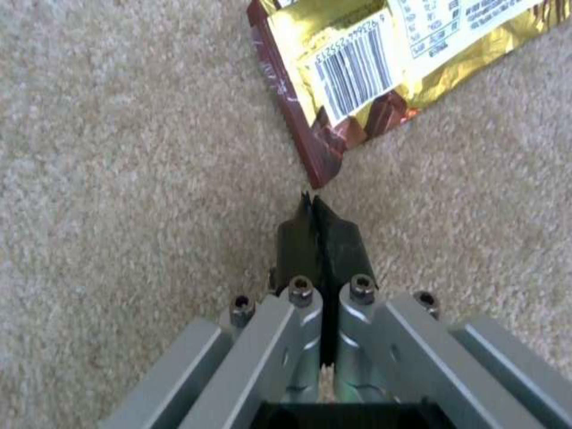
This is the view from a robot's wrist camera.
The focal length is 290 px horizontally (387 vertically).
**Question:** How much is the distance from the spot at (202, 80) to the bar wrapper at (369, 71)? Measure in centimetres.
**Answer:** 7.5 centimetres

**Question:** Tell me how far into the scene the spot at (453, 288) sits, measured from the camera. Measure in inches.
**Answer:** 5.6 inches

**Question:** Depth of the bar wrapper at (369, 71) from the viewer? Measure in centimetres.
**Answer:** 12.7 centimetres

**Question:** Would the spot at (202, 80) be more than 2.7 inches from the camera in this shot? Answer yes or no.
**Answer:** yes

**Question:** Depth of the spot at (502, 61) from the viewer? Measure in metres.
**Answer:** 0.160 metres

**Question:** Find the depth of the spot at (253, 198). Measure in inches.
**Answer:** 5.3 inches

